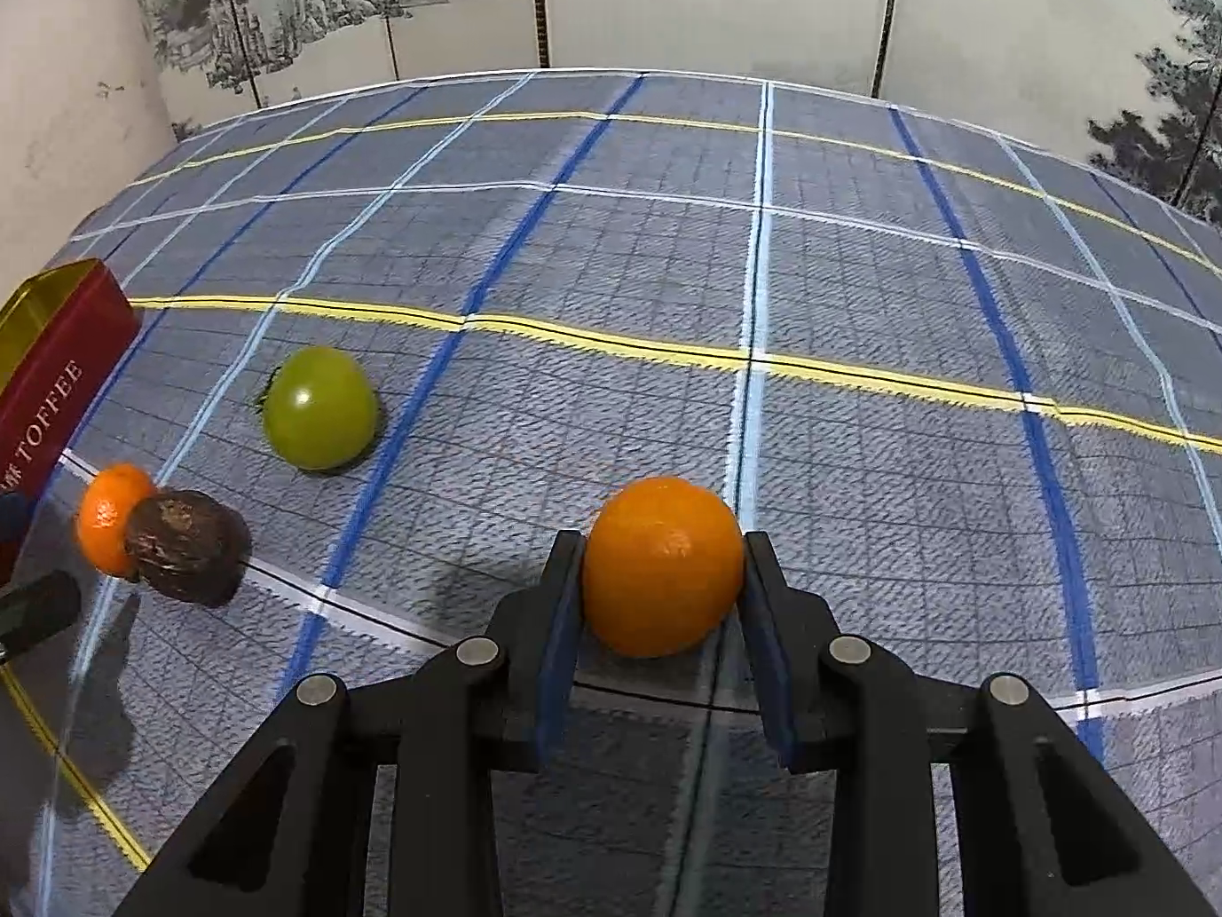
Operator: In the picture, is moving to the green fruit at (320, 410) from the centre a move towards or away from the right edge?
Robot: Away from
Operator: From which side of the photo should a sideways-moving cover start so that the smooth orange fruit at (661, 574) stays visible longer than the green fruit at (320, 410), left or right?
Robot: Left
